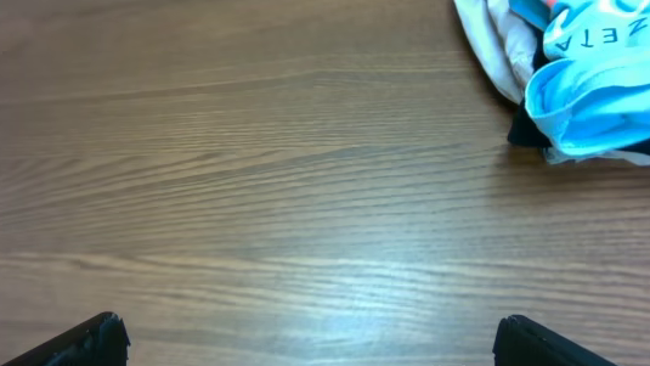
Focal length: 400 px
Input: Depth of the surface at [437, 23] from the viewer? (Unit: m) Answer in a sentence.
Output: In this image, the depth of the surface at [437, 23] is roughly 0.468 m.
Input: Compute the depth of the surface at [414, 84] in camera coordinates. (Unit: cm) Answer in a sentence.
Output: The range from the camera to the surface at [414, 84] is 44.2 cm.
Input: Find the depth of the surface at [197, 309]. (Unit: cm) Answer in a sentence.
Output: In camera coordinates, the surface at [197, 309] has a depth of 38.3 cm.
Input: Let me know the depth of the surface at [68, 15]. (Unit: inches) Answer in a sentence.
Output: In this image, the depth of the surface at [68, 15] is roughly 22.8 in.
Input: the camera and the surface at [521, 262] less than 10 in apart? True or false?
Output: False
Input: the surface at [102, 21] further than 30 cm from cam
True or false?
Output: True
